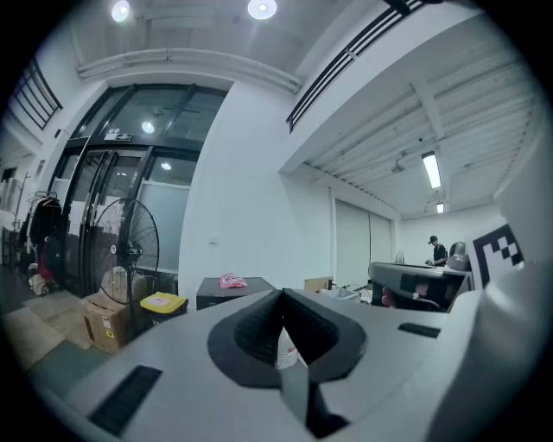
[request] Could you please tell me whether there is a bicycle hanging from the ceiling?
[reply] No, there is no bicycle hanging from the ceiling.
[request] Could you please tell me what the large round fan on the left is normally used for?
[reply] Moving air to cool people
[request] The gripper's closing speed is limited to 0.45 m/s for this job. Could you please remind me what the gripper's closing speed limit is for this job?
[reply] The gripper's closing speed limit is 0.45 m/s.
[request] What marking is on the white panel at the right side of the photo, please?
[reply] A black-and-white blocky square pattern
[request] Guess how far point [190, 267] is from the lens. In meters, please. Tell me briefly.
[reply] The image puts point [190, 267] at a depth of 1.31 m.
